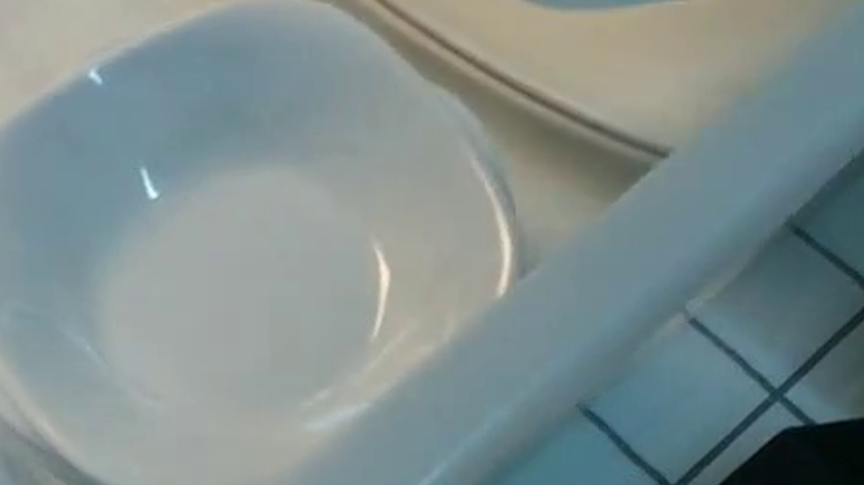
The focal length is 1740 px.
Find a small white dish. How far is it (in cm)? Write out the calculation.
Location: (229, 224)
Edges: (9, 412), (417, 74)
Span in pixels = √((417 - 9)² + (412 - 74)²) = 530 px
Physical span ≈ 12.9 cm
Distance = focal length · physical span / span in pixels = 1740 · 12.9 / 530 = 42.4 cm
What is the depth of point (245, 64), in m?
0.440
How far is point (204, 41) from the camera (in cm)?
43.8
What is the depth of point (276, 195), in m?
0.441
